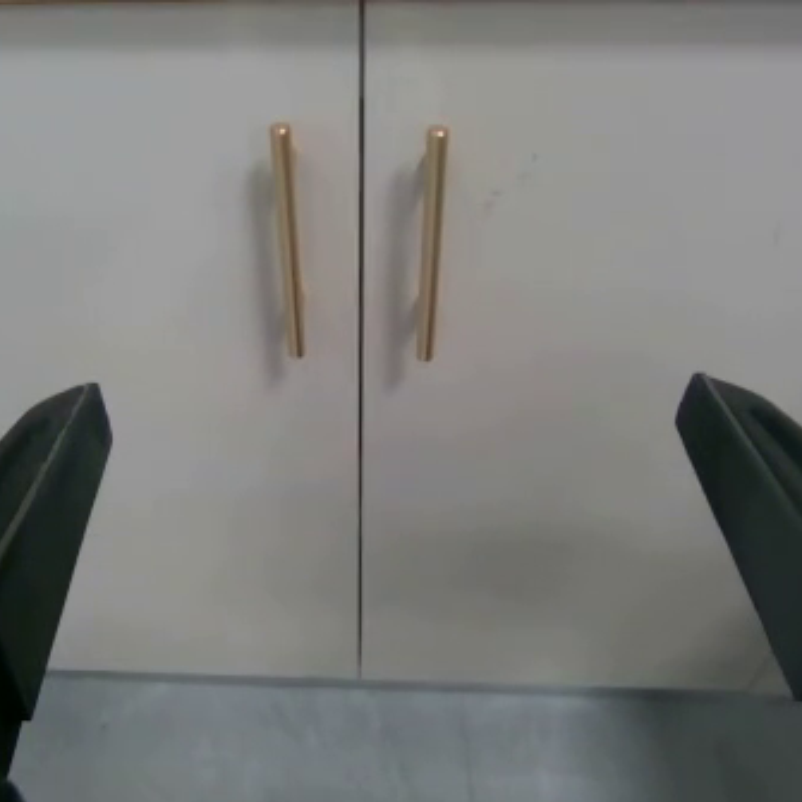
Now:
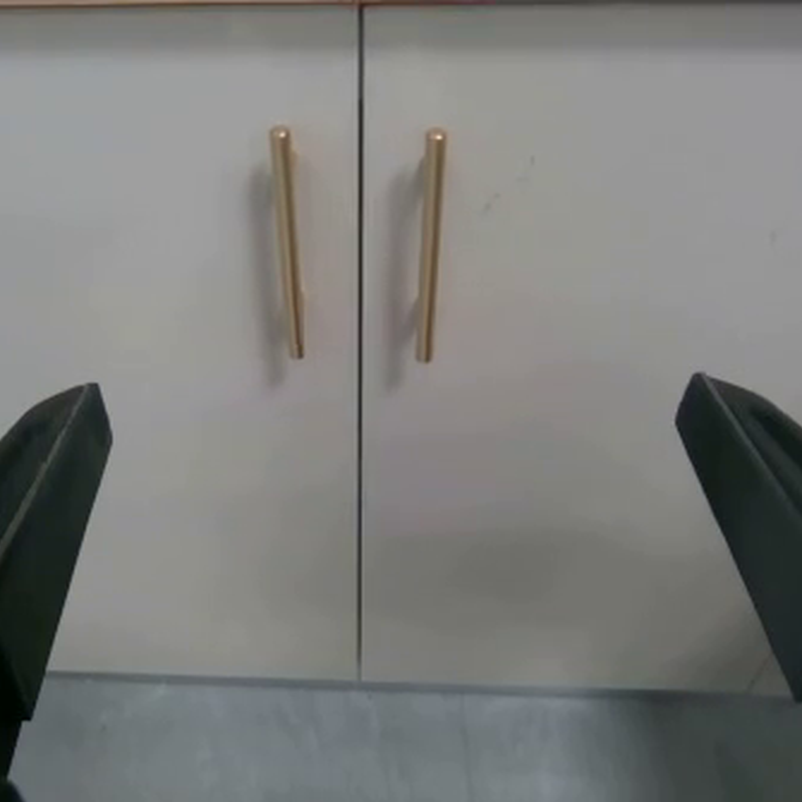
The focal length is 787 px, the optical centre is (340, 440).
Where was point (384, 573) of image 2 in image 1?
[384, 572]
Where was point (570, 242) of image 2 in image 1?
[572, 241]
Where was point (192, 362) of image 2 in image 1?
[192, 361]
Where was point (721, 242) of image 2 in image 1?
[724, 241]
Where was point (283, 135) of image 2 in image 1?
[284, 131]
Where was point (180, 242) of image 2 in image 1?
[180, 241]
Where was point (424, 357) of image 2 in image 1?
[425, 356]
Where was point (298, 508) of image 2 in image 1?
[298, 507]
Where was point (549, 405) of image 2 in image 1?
[550, 404]
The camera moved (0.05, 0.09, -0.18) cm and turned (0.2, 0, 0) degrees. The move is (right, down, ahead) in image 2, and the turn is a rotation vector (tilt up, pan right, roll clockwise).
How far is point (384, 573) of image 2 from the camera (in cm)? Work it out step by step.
In image 1: (384, 572)
Lens distortion: small
With the camera's turn undone = (384, 572) rotated by (-0.2, 0, 0) degrees = (384, 575)
Parallax in y = 575 - 573 = 2 px, too small to triangulate
Depth ≈ 60.3 cm
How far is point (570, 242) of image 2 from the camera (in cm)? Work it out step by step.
In image 1: (572, 241)
Lens distortion: small
With the camera's turn undone = (572, 241) rotated by (-0.2, 0, 0) degrees = (572, 244)
Parallax in x = 572 - 570 = 2 px, too small to triangulate
Depth ≈ 40.3 cm
